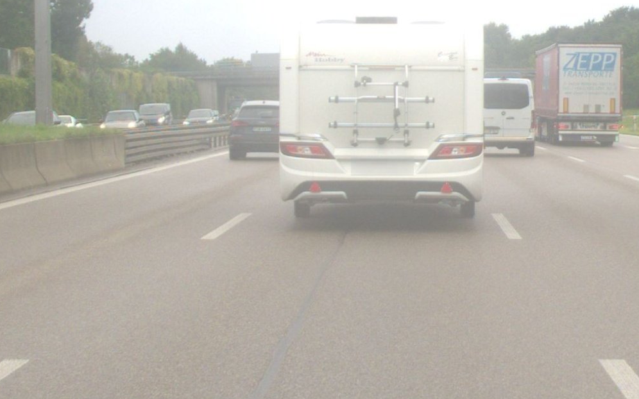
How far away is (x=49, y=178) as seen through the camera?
126 ft

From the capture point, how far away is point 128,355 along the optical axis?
13.4m

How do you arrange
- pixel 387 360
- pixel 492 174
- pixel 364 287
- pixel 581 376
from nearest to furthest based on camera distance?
pixel 581 376, pixel 387 360, pixel 364 287, pixel 492 174

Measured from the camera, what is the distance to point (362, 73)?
81.8ft

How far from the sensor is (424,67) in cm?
2495

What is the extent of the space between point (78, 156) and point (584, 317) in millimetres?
27645

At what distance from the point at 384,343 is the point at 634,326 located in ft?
6.23

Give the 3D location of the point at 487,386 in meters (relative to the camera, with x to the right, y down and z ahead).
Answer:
(0.91, 1.01, 11.96)

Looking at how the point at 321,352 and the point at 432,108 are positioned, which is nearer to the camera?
the point at 321,352

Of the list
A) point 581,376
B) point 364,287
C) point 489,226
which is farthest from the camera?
point 489,226

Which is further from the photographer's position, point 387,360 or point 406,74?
point 406,74

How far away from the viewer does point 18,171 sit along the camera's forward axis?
119ft

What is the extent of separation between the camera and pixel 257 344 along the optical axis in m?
14.1

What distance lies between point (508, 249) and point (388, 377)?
10.9m

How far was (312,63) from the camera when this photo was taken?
981 inches

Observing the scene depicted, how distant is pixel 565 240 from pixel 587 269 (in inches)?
177

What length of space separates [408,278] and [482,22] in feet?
21.3

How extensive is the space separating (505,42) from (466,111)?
90 cm

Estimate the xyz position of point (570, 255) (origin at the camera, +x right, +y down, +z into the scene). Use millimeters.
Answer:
(2511, 562, 21934)

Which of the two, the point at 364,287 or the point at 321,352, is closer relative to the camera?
the point at 321,352

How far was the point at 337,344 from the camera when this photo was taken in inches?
550

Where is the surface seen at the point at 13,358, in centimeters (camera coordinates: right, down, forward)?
(-183, 94, 1331)

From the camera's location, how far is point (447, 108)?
24.9 metres
